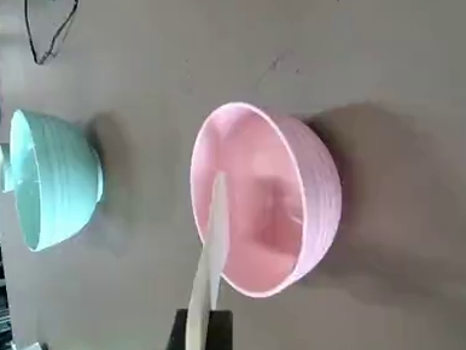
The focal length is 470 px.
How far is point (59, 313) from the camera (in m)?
0.99
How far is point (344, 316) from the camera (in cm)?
30.2
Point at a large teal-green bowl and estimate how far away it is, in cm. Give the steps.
Position in the image: (56, 167)
Edges: (49, 116), (66, 238)
Size in pixels = √((66 − 49)² + (238 − 116)²) = 123 px
Real size ≈ 16.4 cm
Depth = focal length × real size / size in pixels = 470 × 16.4 / 123 = 62.7 cm
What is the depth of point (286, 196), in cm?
32.4
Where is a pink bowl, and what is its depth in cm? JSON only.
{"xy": [284, 185], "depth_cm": 32.5}
